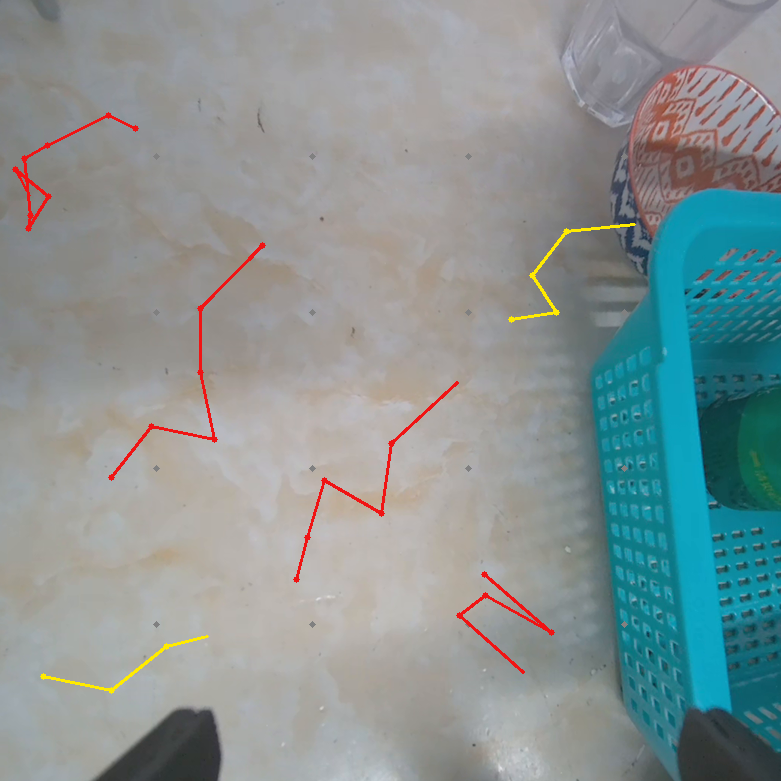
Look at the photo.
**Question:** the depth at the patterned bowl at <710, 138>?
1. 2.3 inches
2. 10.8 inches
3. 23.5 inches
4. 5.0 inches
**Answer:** 2.

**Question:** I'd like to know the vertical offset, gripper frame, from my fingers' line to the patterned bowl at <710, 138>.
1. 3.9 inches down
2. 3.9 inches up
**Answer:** 2.

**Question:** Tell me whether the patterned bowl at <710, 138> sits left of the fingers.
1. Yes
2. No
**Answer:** 2.

